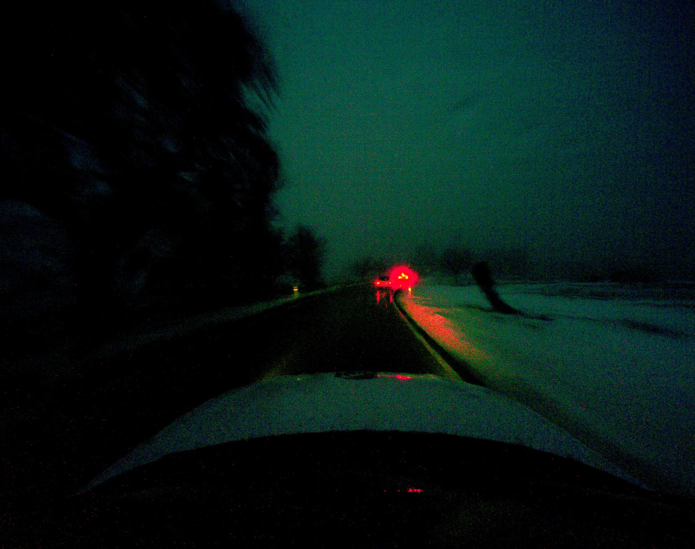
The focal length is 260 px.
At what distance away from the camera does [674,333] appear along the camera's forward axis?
6268 millimetres

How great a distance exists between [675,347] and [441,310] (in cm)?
543

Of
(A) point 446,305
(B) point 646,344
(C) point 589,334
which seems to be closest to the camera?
(B) point 646,344

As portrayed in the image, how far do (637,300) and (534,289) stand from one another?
9.20m

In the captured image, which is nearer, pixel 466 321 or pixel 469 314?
pixel 466 321

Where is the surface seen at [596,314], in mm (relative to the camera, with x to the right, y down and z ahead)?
(8413, 1412, 8973)

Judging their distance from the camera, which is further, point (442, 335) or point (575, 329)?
point (575, 329)

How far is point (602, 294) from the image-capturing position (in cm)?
1482

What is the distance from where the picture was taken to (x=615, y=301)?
40.5 ft

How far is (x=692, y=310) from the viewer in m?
9.28

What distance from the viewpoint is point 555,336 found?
6233mm

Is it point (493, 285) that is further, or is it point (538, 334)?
point (493, 285)

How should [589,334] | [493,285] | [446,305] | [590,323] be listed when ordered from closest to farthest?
[589,334]
[590,323]
[493,285]
[446,305]

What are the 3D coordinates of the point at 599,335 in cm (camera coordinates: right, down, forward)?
(588, 148, 619)

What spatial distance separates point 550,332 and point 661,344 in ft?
6.07

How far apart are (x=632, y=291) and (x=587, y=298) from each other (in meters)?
7.51

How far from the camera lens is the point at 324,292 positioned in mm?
21224

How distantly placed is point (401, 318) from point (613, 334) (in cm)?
535

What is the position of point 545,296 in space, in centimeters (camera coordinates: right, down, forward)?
(1121, 135, 1511)

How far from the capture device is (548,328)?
7060 millimetres

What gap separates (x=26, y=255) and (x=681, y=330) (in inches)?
746

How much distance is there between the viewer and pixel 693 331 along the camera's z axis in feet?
21.4

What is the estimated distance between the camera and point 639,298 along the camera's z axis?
13.1 m
